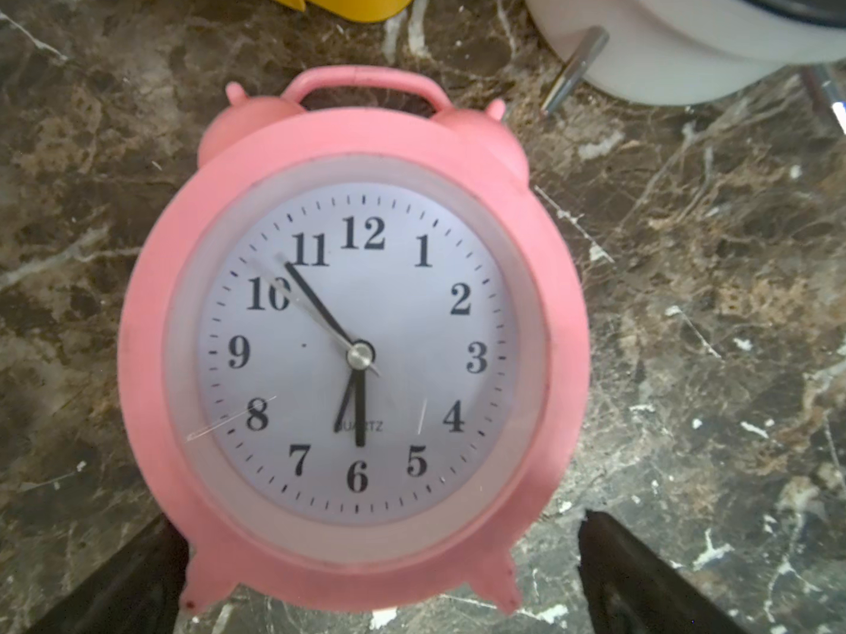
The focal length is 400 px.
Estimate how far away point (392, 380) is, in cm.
10.0
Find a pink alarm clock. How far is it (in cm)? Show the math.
Pixel: (354, 343)
Edge pixels: (352, 610), (354, 66)
Size in pixels = √((354 − 352)² + (610 − 66)²) = 544 px
Physical size ≈ 13.6 cm
Depth = focal length × physical size / size in pixels = 400 × 13.6 / 544 = 10.0 cm
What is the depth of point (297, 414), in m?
0.099
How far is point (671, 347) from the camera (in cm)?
13.3
